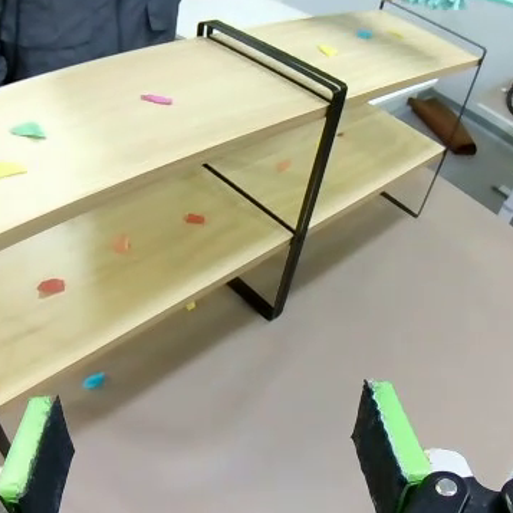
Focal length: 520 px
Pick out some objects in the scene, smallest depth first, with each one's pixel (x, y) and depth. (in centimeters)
1. green paper scrap: [32, 130], 40.8 cm
2. red paper scrap: [48, 288], 52.4 cm

